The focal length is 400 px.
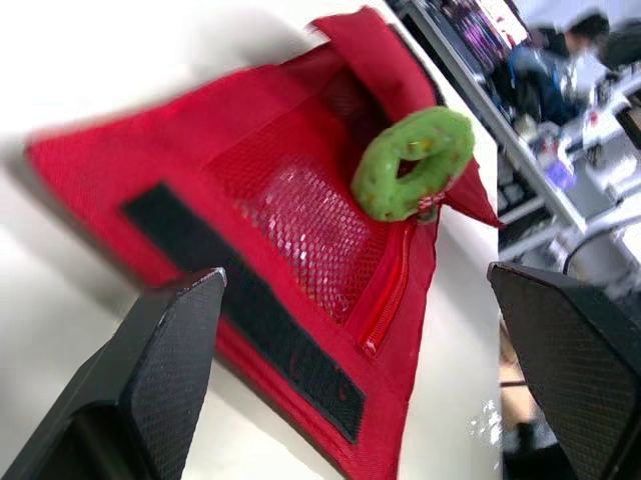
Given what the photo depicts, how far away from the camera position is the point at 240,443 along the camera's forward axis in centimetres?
11.9

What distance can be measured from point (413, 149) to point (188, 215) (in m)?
0.124

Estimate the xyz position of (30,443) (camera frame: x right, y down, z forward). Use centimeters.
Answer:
(-4.0, 2.8, 5.4)

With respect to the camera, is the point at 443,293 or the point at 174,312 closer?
the point at 174,312

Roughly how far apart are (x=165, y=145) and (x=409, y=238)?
157 mm

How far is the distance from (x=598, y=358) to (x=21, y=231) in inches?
5.19

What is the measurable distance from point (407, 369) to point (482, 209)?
0.386 feet

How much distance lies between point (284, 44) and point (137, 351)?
0.904 ft

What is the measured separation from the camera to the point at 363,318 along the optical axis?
7.18 inches

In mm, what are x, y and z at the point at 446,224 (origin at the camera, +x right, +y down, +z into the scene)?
(105, -15, 337)

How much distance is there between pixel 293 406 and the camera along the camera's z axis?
0.132m

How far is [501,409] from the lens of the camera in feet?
0.853

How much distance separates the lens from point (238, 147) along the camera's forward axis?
16.9cm

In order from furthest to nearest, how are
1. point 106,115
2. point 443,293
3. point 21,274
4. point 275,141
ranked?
point 443,293, point 275,141, point 106,115, point 21,274

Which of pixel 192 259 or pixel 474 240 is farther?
pixel 474 240

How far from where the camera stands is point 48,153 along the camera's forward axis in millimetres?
112

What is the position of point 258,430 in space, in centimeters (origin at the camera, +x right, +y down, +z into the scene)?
(-2.0, 6.0, 12.4)

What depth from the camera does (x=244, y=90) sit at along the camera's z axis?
19.5cm

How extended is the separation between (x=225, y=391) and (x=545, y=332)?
0.091 metres

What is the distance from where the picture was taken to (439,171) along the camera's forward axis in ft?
0.712

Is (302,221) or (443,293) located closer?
(302,221)

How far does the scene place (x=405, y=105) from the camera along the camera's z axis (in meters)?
0.239

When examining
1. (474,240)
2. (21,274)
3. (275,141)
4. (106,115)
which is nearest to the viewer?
(21,274)
